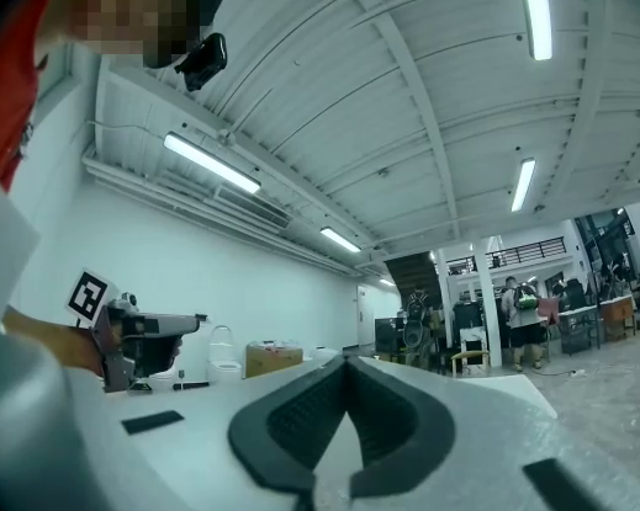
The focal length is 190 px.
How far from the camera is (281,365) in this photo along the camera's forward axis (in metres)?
2.448

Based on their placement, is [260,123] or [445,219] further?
[445,219]

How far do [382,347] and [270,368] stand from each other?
9.101 feet

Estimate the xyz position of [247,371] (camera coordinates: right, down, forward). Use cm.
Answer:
(-128.7, 193.9, 277.4)

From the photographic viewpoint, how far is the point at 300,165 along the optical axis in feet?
7.509

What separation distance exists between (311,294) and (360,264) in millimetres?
1600

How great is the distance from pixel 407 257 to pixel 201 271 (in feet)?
15.453

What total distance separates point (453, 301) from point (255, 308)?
14.272 ft

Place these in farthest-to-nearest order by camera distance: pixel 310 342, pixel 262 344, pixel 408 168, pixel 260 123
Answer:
pixel 310 342, pixel 262 344, pixel 408 168, pixel 260 123

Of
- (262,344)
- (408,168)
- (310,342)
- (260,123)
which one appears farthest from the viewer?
(310,342)

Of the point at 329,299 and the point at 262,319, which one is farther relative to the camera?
the point at 329,299

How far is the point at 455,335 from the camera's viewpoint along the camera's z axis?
10.002ft

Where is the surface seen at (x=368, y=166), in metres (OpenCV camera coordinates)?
(0.594, -1.153, 2.215)

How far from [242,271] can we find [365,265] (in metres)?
3.052

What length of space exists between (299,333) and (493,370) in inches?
153.51

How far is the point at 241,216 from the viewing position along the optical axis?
2909mm

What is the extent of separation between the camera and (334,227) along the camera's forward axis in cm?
367.4

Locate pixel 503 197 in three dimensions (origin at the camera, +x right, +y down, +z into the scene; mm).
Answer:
(3112, -1069, 2223)

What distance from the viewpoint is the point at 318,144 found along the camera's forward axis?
1.969m

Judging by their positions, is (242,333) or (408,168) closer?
(408,168)

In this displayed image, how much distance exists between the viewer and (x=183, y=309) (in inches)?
96.03

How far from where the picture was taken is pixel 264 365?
8.161 feet

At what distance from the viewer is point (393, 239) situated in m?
4.095
